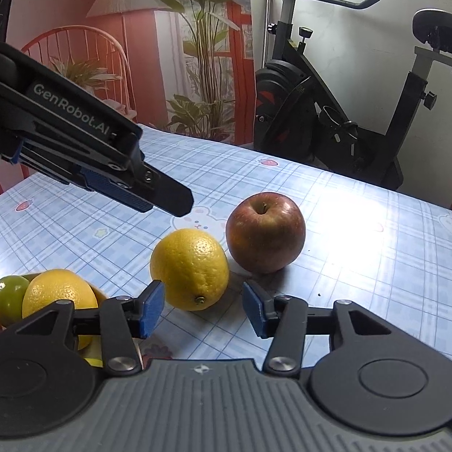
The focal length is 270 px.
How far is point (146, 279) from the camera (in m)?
0.23
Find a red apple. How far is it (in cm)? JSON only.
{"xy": [266, 232], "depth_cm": 18.6}
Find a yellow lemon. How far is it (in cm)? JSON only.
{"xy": [190, 270], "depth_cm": 16.6}
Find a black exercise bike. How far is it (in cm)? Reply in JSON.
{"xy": [375, 151], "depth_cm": 73.6}
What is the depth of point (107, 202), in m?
0.33
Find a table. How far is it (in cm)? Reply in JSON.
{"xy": [386, 270], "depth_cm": 20.1}
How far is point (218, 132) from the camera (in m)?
1.04
